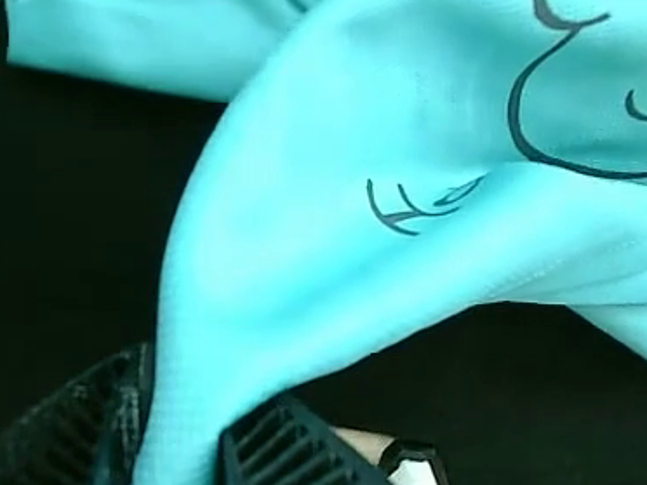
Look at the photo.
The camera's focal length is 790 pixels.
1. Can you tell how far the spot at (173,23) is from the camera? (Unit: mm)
210 mm
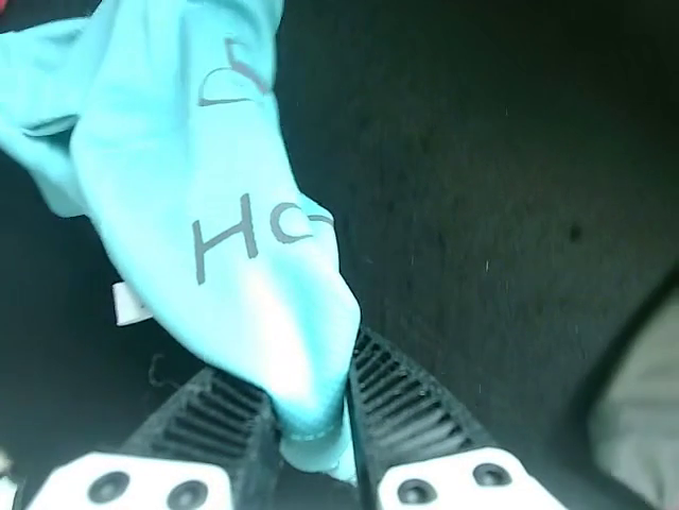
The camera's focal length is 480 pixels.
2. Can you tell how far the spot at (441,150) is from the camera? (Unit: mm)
306 mm
